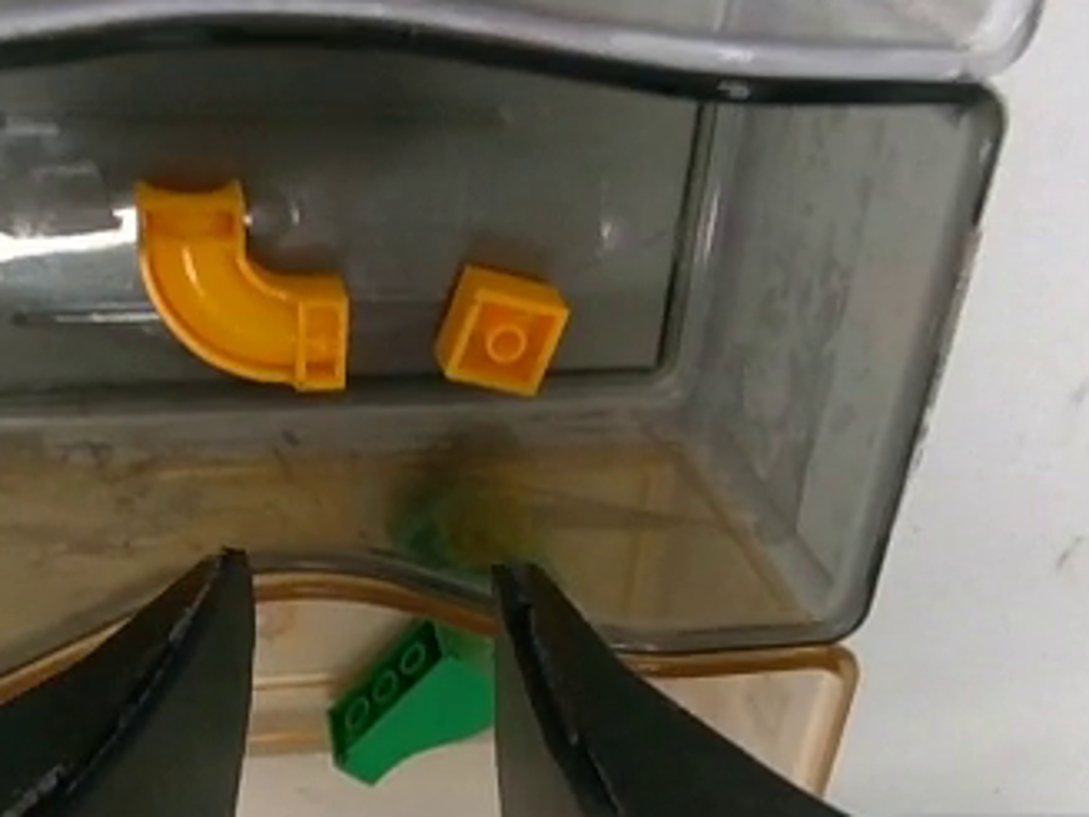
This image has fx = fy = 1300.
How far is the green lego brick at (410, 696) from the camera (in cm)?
24.0
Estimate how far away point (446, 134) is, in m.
0.20
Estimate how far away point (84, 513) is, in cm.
19.7
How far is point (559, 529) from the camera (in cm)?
20.3
